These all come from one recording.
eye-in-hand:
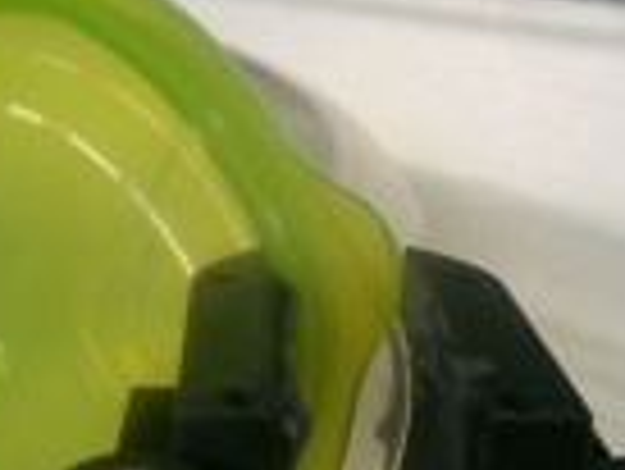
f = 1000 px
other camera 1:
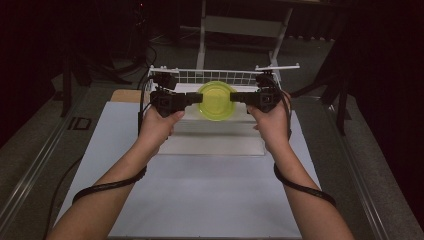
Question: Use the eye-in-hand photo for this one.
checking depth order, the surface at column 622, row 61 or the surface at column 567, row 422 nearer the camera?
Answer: the surface at column 567, row 422

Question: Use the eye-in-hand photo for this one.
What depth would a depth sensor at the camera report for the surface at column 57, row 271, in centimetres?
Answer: approximately 13.9 cm

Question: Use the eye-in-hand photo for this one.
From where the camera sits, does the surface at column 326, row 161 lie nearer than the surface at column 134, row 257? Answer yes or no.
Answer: no

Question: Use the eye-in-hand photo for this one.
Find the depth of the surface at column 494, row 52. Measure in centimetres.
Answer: approximately 22.2 cm

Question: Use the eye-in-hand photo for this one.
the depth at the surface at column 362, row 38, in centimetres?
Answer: approximately 23.7 cm

